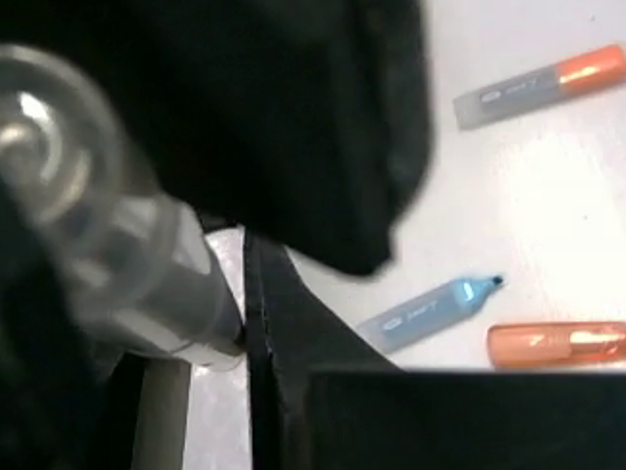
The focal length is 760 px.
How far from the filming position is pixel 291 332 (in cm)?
9.0

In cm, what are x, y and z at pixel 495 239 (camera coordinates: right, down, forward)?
(12.1, 0.2, 52.1)

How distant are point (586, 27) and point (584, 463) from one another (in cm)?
56.7

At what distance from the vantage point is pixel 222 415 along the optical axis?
1.779ft

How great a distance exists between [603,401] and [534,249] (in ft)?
1.62

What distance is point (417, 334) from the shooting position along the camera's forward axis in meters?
0.52

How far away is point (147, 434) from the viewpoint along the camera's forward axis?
91mm

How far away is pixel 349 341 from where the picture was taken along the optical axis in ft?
0.29

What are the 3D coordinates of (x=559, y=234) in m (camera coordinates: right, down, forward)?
(0.159, -0.002, 0.509)

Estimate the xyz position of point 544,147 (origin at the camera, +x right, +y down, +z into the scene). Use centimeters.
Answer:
(15.8, -6.1, 52.9)

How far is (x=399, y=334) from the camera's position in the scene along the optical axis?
51.6 centimetres

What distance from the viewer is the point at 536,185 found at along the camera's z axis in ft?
1.72

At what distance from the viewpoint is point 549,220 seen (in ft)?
1.69

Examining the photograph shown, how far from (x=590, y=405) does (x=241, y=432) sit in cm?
51.8

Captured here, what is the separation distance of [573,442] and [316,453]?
13mm

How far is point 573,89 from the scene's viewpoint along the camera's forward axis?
1.729ft

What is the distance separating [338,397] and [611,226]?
0.50 m
